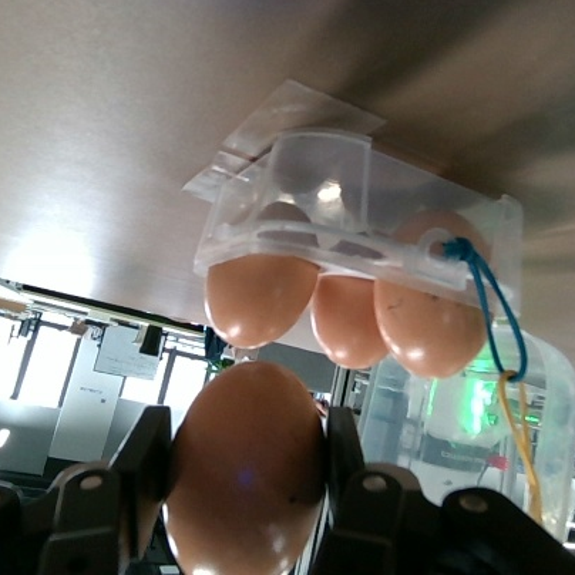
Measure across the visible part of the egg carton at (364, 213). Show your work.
True size ≈ 11.0 cm
Opposite edges: (218, 196), (521, 233)
Size in pixels = sqrt((521 - 218)^2 + (233 - 196)^2) = 305 px
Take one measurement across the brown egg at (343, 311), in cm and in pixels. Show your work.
True size ≈ 3.8 cm
Opposite edges: (335, 275), (356, 367)
Size in pixels = sqrt((356 - 335)^2 + (367 - 275)^2) = 94 px
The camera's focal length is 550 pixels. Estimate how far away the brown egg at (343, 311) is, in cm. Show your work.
Distance from the camera = focal length * true size / size in pixels = 550 * 3.8 / 94 = 22.2 cm
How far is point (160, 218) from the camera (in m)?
0.330
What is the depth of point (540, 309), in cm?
34.5
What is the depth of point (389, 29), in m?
0.114
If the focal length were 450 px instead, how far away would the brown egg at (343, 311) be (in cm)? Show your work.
Distance from the camera = focal length * true size / size in pixels = 450 * 3.8 / 94 = 18.2 cm
